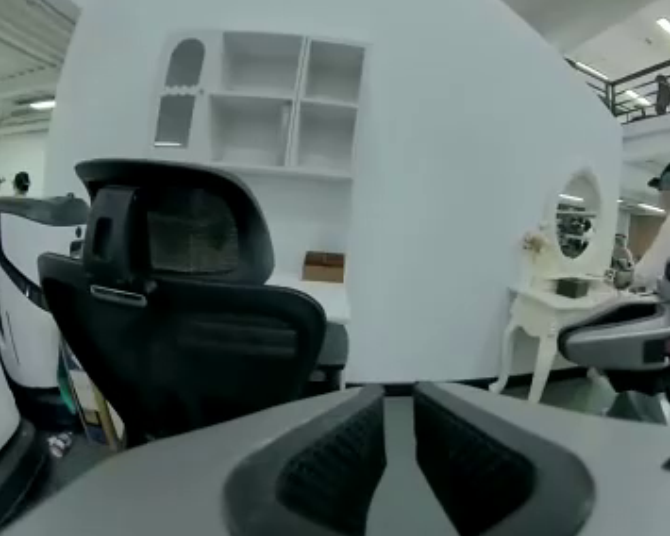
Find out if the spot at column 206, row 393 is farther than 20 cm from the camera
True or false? True.
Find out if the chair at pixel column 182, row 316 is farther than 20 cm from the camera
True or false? True.
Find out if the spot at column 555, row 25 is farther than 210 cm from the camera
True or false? True.
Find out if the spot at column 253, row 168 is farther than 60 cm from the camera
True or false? True.
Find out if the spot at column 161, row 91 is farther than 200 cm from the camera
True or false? False.
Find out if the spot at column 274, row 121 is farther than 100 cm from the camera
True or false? True.
